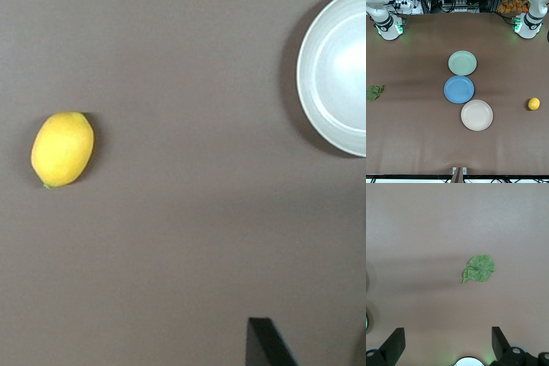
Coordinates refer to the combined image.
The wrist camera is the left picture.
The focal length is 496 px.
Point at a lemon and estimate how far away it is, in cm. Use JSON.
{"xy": [63, 148], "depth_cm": 52.8}
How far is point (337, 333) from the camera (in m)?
0.619
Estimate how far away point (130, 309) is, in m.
0.609
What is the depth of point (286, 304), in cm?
61.3
